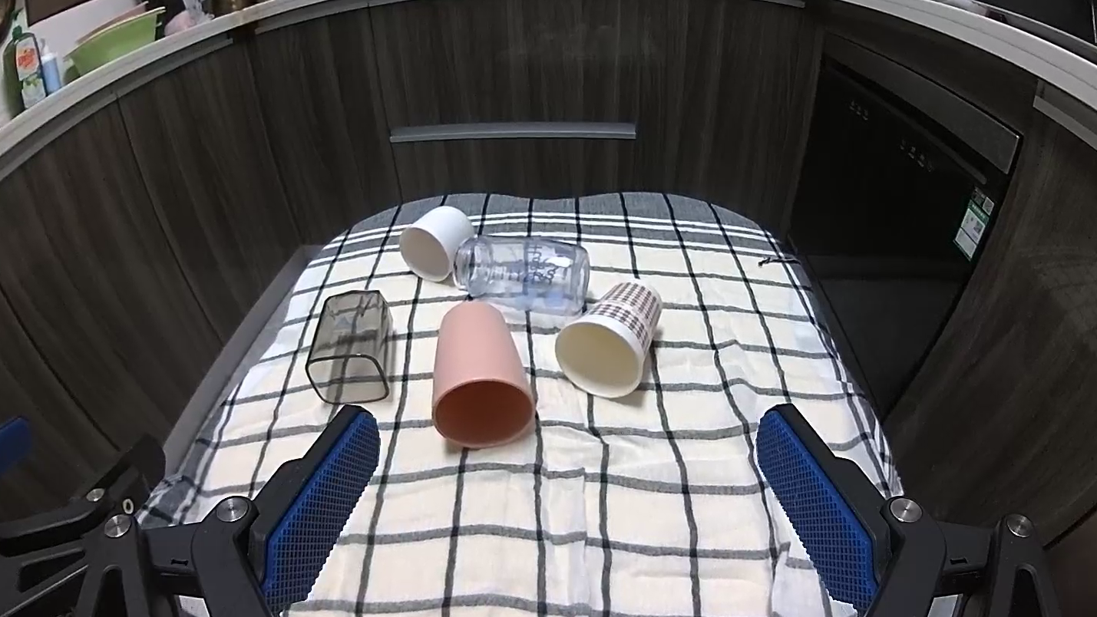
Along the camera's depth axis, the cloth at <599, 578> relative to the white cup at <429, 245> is closer.
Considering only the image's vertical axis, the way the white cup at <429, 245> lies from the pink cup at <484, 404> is up.
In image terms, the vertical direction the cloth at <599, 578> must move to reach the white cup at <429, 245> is up.
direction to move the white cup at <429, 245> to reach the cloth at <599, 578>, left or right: right
